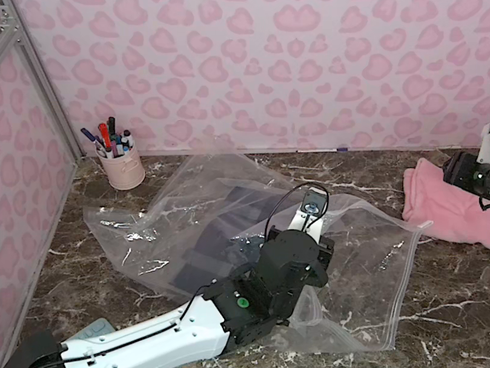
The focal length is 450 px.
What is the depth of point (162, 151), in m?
1.27
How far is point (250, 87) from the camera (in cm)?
112.4
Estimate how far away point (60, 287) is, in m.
0.99
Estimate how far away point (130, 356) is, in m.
0.47
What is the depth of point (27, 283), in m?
1.04
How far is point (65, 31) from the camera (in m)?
1.00
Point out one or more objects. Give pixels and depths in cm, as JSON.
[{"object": "pink pen holder cup", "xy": [128, 170], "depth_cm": 110.4}]
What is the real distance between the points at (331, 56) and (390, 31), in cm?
14.0
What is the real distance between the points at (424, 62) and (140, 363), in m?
0.92
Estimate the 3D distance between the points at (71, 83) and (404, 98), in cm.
82.4
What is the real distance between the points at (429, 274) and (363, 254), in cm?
14.8
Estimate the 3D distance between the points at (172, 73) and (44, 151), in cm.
37.7
